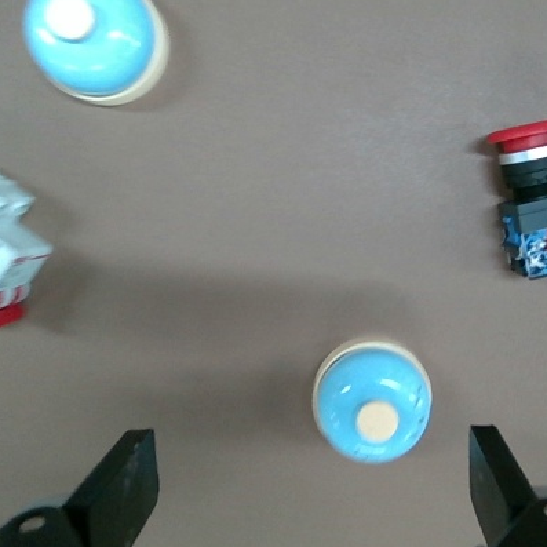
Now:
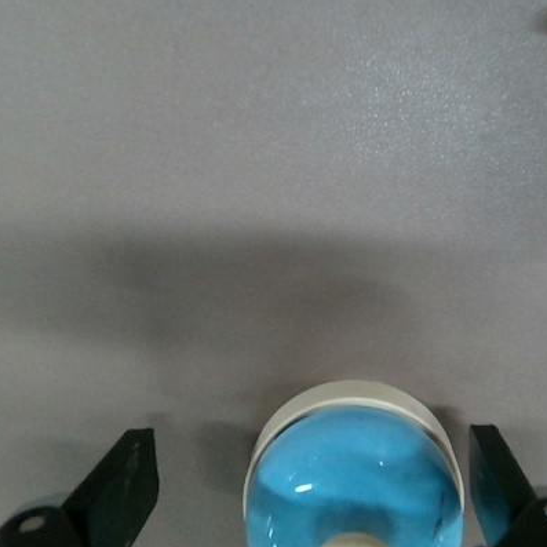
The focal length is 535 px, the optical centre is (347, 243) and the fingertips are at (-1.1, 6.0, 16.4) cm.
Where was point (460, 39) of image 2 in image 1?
[429, 155]
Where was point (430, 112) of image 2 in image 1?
[413, 193]
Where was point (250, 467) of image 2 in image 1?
[317, 380]
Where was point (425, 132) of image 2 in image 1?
[410, 204]
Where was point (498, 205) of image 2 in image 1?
[448, 242]
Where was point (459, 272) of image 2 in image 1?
[428, 277]
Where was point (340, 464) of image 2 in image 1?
[366, 375]
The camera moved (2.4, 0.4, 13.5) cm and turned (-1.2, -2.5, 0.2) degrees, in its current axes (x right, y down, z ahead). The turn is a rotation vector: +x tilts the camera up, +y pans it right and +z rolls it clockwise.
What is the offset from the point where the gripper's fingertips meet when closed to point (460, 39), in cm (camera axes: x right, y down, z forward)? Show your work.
Same point in image 1: (429, 155)
Lens distortion: small
Corrected for the turn = (429, 155) rotated by (1.2, 2.5, -0.2) degrees = (453, 142)
Shift in y = 142 - 39 = 103 px
Pixels from centre = 142 - 243 = -101 px
Depth = (focal length · move down - pixels from centre · move ahead) / shift = (535 · 0.4 - (-101) · 13.5) / 103 = (214 - (-1363.5)) / 103 = 1577.5 / 103 = 15.3 cm
Right of the camera = (x - centre x) · depth / focal length = (460 - 347) · 15.3 / 535 = 3.2 cm
Down from the camera = (y - centre y) · depth / focal length = (39 - 243) · 15.3 / 535 = -5.8 cm
From the fingertips = (right, down, depth) - fingertips = (3.2, -5.8, 15.3) - (-1.1, 6.0, 16.4) = (4.3, -11.8, -1.1) cm
Between the fingers? no
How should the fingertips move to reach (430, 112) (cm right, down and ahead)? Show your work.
Same point in image 1: (413, 193)
Lens distortion: small
Corrected for the turn = (413, 193) rotated by (1.2, 2.5, -0.2) degrees = (437, 181)
Shift in y = 181 - 112 = 69 px
Pixels from centre = 181 - 243 = -62 px
Depth = (focal length · move down - pixels from centre · move ahead) / shift = (535 · 0.4 - (-62) · 13.5) / 69 = (214 - (-837)) / 69 = 1051 / 69 = 15.2 cm
Right of the camera = (x - centre x) · depth / focal length = (430 - 347) · 15.2 / 535 = 2.4 cm
Down from the camera = (y - centre y) · depth / focal length = (112 - 243) · 15.2 / 535 = -3.7 cm
From the fingertips = (right, down, depth) - fingertips = (2.4, -3.7, 15.2) - (-1.1, 6.0, 16.4) = (3.5, -9.7, -1.2) cm
Between the fingers? no
